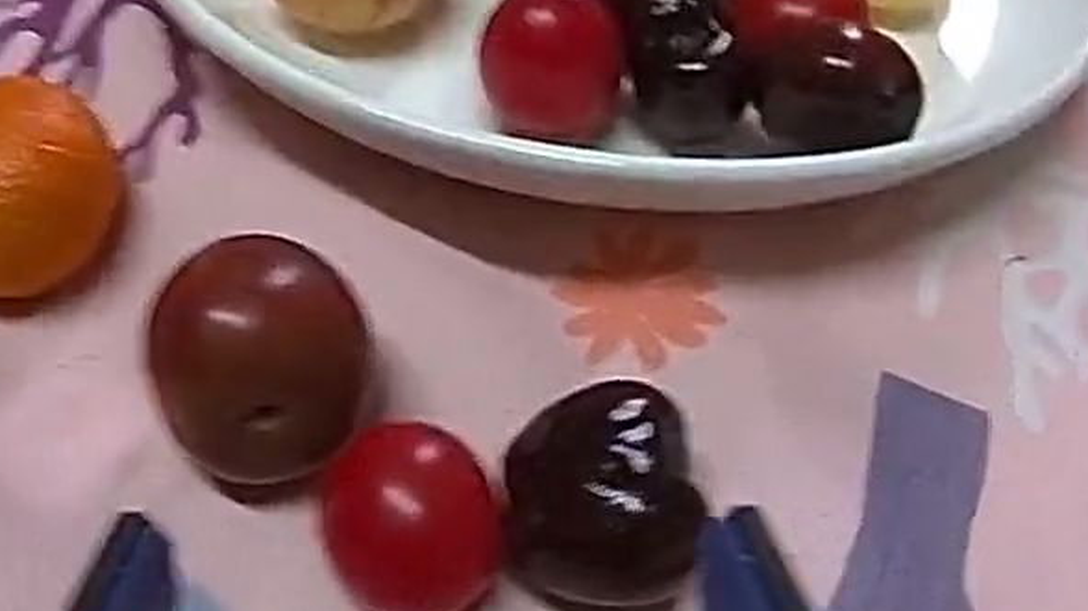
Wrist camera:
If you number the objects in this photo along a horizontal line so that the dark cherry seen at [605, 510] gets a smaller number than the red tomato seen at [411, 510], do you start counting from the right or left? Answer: right
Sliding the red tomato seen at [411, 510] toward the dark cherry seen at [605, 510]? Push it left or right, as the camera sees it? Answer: right
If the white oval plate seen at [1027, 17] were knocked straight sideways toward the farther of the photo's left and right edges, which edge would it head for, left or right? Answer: left
